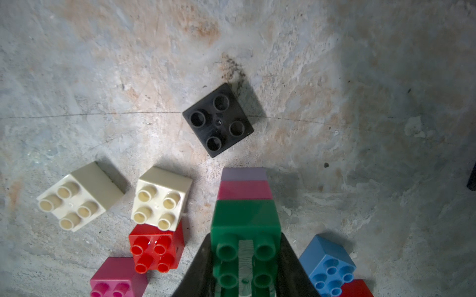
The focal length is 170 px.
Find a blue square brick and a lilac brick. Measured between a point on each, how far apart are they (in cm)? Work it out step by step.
Blue square brick: pixel (327, 264), depth ≈ 13.0 cm
Lilac brick: pixel (243, 174), depth ≈ 11.7 cm
Offset across the image ≈ 9.4 cm
Depth offset = 13.0 − 11.7 = 1.3 cm
Distance = √(offset across the image² + depth offset²) = √(9.4² + 1.3²) = 9.5 cm
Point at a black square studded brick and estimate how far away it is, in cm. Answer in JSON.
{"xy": [217, 119], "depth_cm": 9.8}
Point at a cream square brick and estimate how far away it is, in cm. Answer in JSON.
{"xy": [161, 196], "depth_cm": 11.1}
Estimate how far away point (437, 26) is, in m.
0.105
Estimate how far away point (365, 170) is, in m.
0.134
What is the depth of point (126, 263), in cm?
14.3
